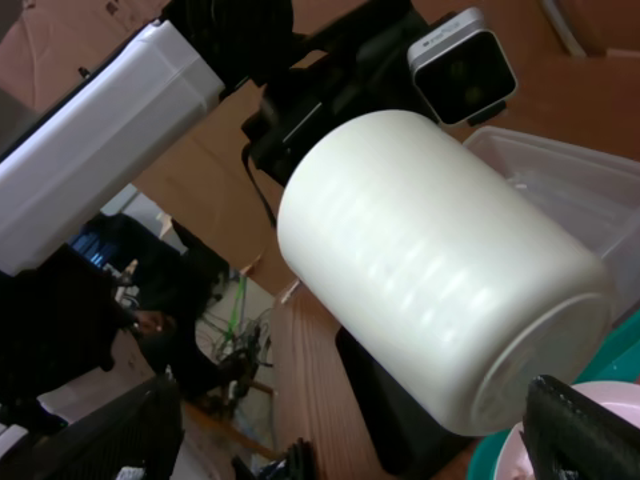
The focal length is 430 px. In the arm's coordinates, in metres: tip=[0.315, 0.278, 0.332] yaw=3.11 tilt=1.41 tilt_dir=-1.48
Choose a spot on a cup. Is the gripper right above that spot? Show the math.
Cup: pixel (436, 268)
Spot straight below the gripper: below the picture
Error right in the picture ≈ 0.027 m
Error up in the picture ≈ 0.023 m
Picture right, in the arm's axes = (cos(yaw), sin(yaw)) = (cos(3.11), sin(3.11)) = (-1.000, 0.032)
Picture up, in the arm's axes = (-sin(yaw), cos(yaw)) = (-0.032, -1.000)
Move = error right × picture right + error up × picture up = 0.027 × (-1.000, 0.032) + 0.023 × (-0.032, -1.000) = (-0.028, -0.022) m
New position = tip + move = (0.315, 0.278) + (-0.028, -0.022) = (0.287, 0.256) m
Length of the move = √((-0.028)² + (-0.022)²) = 0.036 m
Lined up (within 0.02 m)? 0.036 ≥ 0.02, so no
